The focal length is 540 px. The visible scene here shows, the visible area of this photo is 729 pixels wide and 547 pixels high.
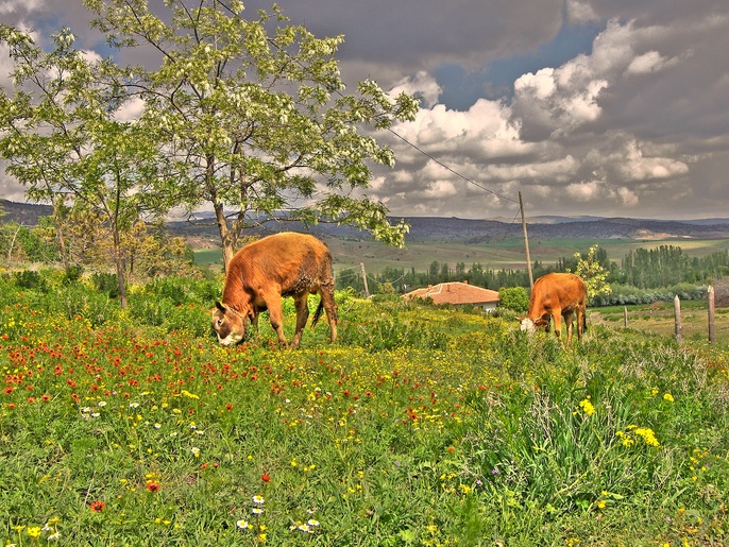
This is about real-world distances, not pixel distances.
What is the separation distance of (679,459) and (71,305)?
495 inches

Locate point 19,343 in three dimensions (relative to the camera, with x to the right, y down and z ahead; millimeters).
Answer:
(-5323, 1081, 8066)

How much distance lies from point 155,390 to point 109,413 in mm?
704

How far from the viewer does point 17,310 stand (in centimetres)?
1018

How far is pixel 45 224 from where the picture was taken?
30856mm

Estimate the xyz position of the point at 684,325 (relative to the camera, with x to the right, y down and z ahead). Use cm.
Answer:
(4053, 661, 6932)

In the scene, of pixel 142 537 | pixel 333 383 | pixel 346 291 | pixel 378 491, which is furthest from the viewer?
pixel 346 291

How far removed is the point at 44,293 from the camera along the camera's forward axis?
14449mm

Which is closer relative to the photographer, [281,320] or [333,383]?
[333,383]

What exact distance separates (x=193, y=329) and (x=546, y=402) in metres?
10.0

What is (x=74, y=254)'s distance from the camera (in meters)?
50.1

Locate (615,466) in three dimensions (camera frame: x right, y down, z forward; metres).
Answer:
(2.34, 1.81, 5.07)

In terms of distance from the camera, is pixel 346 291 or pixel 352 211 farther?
pixel 346 291

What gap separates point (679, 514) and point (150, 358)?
671 cm

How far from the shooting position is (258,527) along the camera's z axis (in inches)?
171

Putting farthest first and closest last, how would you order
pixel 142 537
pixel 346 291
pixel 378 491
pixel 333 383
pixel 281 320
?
pixel 346 291 > pixel 281 320 > pixel 333 383 > pixel 378 491 > pixel 142 537

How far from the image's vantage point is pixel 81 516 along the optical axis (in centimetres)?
421

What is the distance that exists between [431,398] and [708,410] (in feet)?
11.4

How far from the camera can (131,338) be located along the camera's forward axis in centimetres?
999

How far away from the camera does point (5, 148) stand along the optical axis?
746 inches

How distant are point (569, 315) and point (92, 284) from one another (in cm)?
1755

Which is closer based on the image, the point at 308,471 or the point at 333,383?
the point at 308,471

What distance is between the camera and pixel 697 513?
183 inches
